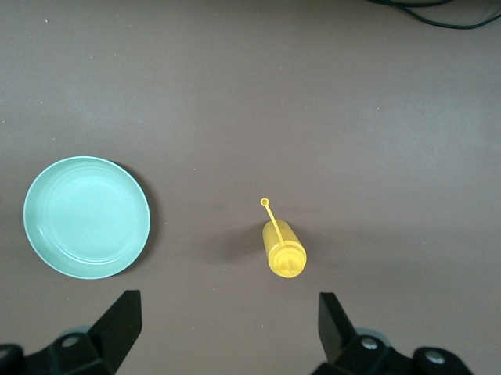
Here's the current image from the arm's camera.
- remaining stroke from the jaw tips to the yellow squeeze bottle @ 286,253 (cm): 19.8
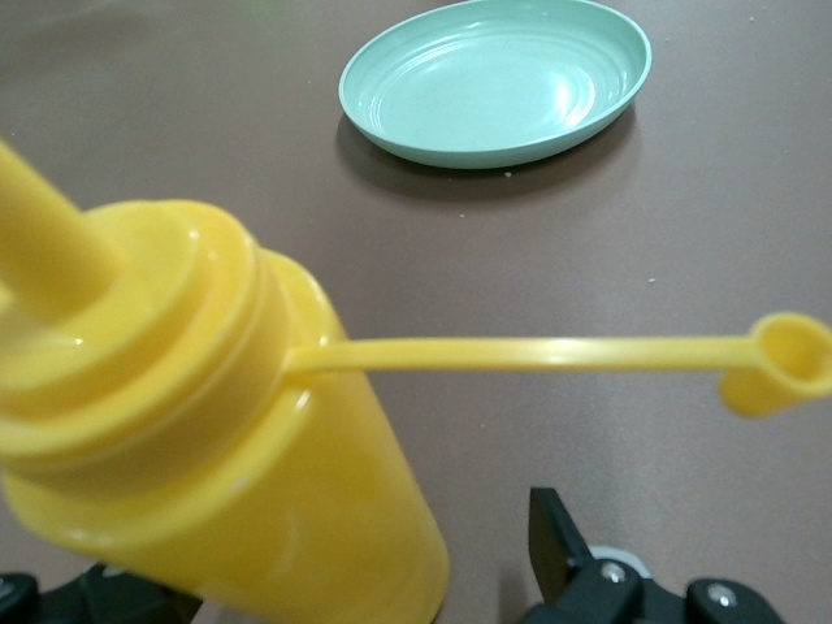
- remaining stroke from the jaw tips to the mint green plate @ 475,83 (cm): 21.0
